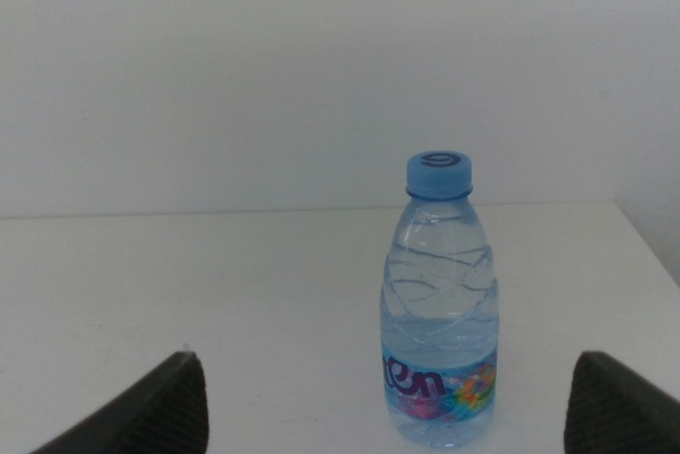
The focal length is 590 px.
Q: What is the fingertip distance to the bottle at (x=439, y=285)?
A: approx. 7.2 in
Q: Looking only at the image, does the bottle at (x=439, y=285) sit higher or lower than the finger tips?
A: higher
